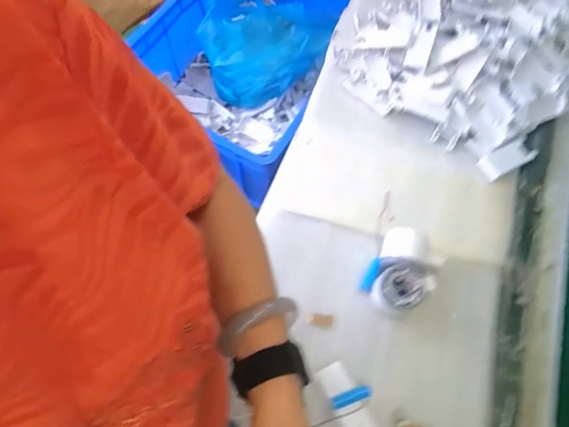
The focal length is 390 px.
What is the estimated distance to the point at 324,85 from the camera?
26.81 inches

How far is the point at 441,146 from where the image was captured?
64.5 centimetres

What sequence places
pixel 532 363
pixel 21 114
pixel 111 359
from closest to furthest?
pixel 21 114
pixel 111 359
pixel 532 363

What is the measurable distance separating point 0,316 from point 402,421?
466 mm

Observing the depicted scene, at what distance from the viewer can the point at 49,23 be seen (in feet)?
0.531

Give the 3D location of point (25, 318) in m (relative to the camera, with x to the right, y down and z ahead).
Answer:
(-0.105, 0.043, 0.159)

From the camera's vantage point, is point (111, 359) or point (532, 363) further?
point (532, 363)

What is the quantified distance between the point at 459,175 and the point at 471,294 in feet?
0.625

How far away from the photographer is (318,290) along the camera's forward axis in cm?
54.9

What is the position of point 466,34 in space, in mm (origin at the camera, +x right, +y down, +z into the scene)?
(310, -305, 670)

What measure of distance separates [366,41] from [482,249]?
1.344 feet

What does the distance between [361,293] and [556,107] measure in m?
0.481

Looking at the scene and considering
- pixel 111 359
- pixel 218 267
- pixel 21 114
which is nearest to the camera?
pixel 21 114

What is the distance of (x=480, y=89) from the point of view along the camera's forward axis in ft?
2.177

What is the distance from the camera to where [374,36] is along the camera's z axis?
706mm

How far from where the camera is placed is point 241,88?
0.879m

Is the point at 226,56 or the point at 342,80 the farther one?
the point at 226,56

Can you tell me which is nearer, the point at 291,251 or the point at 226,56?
the point at 291,251

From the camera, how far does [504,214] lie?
59.7cm

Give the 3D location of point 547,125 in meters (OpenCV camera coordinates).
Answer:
(0.441, -0.148, 0.658)

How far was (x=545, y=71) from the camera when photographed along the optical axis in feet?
2.268

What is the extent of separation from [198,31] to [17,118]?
2.670 ft

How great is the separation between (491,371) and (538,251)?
19.7cm
